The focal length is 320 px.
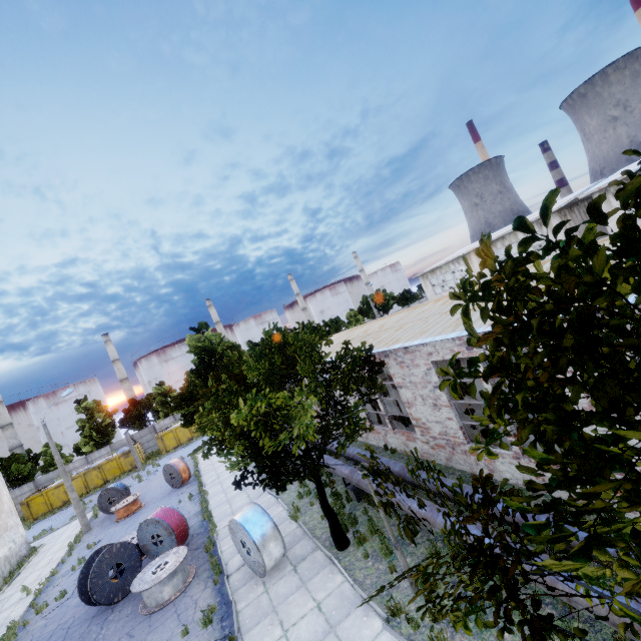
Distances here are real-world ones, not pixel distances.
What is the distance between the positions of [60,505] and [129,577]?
32.6 meters

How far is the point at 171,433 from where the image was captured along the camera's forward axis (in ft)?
137

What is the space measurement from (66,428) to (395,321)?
77.9 meters

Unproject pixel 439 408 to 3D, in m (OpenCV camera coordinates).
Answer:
(4.30, 3.18, 11.62)

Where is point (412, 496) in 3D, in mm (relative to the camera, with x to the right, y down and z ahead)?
(1034, 1984, 3617)

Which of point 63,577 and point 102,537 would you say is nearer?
point 63,577

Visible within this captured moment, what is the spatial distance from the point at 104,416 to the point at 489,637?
178ft

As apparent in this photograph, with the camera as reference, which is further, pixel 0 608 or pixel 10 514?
pixel 10 514

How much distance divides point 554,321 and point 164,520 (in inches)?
690

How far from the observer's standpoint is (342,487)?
1425cm

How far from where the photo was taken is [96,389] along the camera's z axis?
73.2m

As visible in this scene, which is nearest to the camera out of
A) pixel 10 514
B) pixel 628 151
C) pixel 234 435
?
pixel 628 151

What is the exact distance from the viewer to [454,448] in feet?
38.4

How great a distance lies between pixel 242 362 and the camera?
68.1ft

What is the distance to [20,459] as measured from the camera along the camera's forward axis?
1731 inches

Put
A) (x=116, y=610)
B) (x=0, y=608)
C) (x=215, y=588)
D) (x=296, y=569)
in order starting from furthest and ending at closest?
(x=0, y=608), (x=116, y=610), (x=215, y=588), (x=296, y=569)

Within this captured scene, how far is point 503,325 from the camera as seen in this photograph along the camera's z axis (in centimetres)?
182

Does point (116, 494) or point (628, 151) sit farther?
point (116, 494)

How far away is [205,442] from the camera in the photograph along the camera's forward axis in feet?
31.0

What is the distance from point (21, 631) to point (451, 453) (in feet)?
65.3

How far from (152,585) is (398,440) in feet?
35.7

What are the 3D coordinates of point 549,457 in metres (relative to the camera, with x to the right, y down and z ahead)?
(1.14, 0.68, 1.60)

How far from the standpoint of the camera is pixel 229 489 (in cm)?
1970
